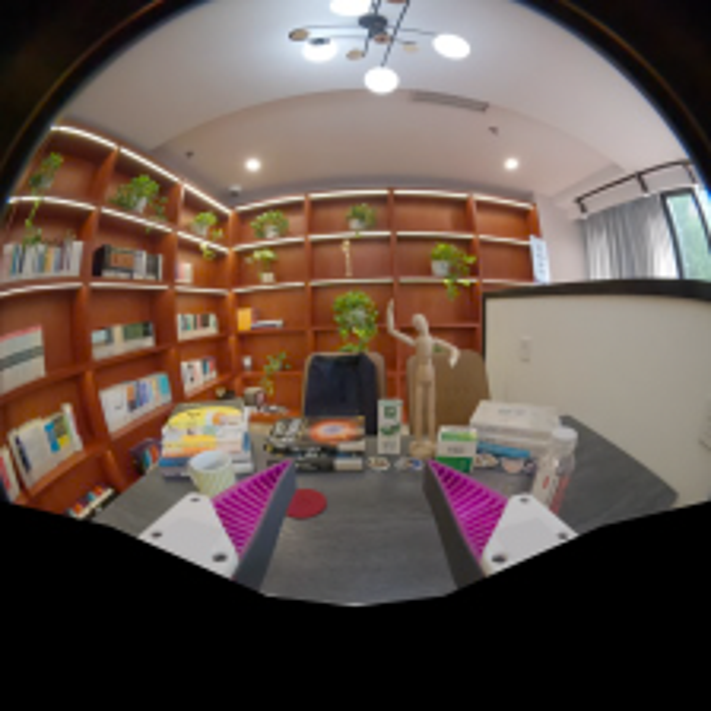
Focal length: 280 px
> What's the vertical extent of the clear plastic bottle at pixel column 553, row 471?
Around 7.3 inches.
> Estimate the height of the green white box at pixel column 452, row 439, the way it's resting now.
Around 3.1 inches.
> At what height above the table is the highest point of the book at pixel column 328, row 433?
Around 2.0 inches.
